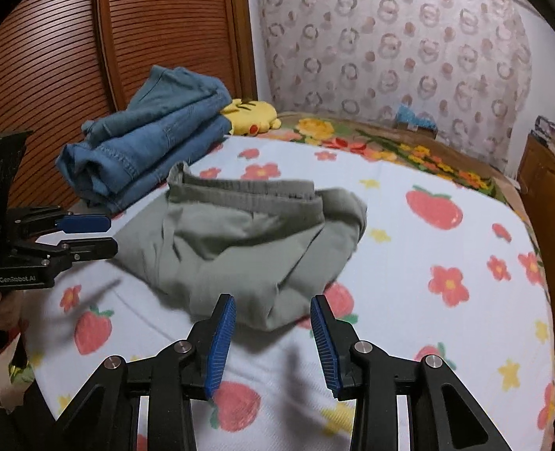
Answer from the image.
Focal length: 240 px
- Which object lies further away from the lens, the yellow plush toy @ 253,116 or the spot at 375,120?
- the spot at 375,120
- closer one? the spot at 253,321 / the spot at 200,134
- the spot at 253,321
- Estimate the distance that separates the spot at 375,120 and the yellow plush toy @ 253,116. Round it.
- 118 centimetres
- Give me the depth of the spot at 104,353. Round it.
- 15 centimetres
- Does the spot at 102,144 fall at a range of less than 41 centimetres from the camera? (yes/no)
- yes
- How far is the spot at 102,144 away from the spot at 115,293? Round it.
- 17 centimetres
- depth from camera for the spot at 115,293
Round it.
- 20 centimetres
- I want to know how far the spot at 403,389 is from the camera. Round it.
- 6 centimetres
